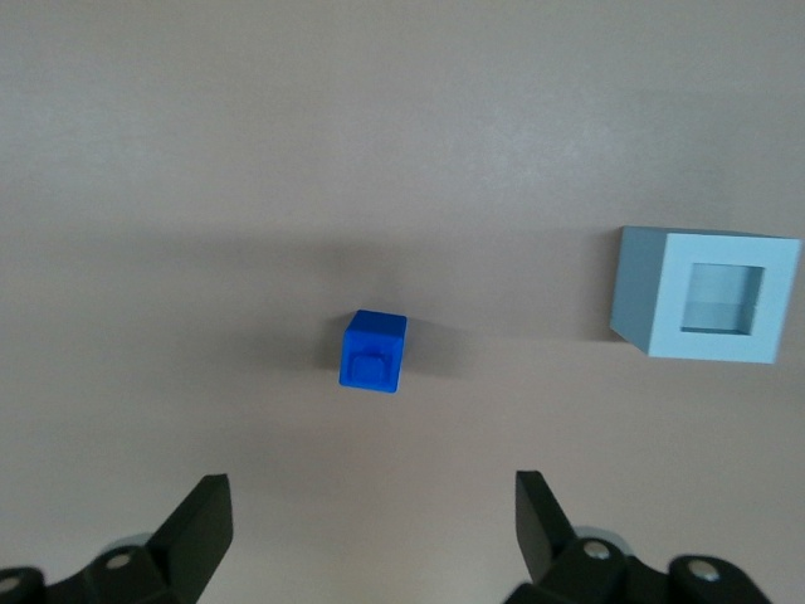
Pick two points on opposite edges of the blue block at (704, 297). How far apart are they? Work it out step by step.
Physical span ≈ 9.3 cm
Edge pixels: (700, 359), (709, 230)
Span in the image = √((709 - 700)² + (359 - 230)²) = 129 px
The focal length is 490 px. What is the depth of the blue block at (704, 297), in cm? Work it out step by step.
Depth = focal length · physical span / span in the image = 490 · 9.3 / 129 = 35.3 cm
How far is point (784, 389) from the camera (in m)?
0.430
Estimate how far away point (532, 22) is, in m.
0.375
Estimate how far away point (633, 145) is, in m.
0.392
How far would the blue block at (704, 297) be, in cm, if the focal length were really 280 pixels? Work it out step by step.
Depth = focal length · physical span / span in the image = 280 · 9.3 / 129 = 20.2 cm
